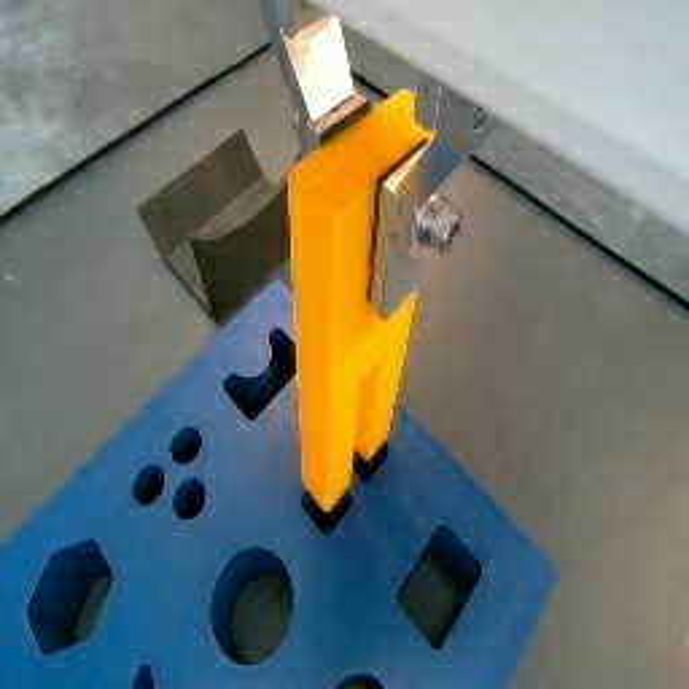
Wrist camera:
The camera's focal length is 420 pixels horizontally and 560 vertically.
From the lens, the spot at (324, 227) is about 0.110 metres away.
Relative to the camera, the spot at (636, 534) sits at a depth of 0.281 metres.
For the spot at (477, 423) versus the spot at (28, 235), the deeper object is the spot at (28, 235).
The vector from the spot at (324, 227) to the spot at (348, 553) has a length of 0.160 metres.
A string stretched from the spot at (493, 283) to the spot at (571, 254) would measure 0.083 metres.
The spot at (571, 254) has a depth from the camera of 0.390 metres.
The spot at (493, 283) lies at roughly 0.375 metres from the camera.
